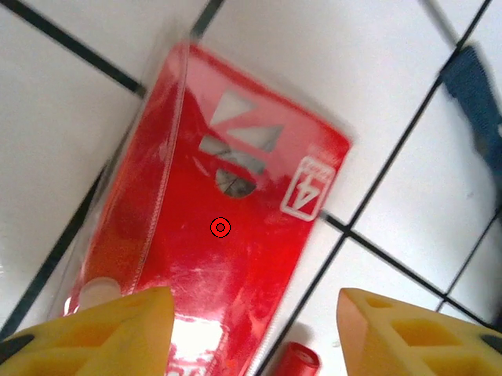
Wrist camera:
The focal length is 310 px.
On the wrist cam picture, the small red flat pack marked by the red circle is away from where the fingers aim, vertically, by 1.3 centimeters up.
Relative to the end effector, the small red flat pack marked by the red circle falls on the left.
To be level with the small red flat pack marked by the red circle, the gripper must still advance 2.2 centimeters.
